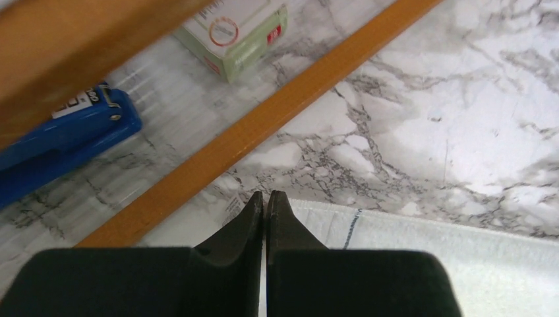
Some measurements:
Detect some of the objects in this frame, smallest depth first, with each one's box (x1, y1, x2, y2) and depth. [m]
- wooden rack: [0, 0, 442, 247], 0.048 m
- blue stapler: [0, 82, 142, 208], 0.166 m
- green and white box: [175, 0, 287, 83], 0.167 m

